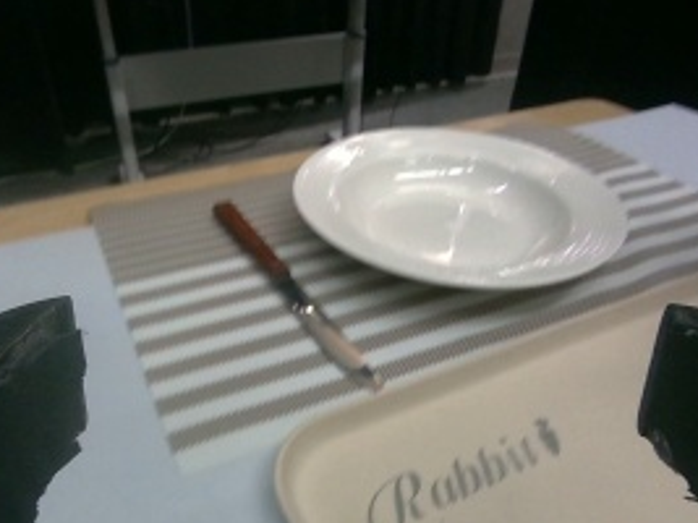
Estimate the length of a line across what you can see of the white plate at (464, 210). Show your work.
Actual span ≈ 20.6 cm
Edges: (293, 190), (625, 227)
Span in the image = √((625 − 293)² + (227 − 190)²) = 334 px
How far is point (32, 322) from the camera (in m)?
0.078
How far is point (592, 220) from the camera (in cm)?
35.9
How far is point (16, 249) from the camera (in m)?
0.381
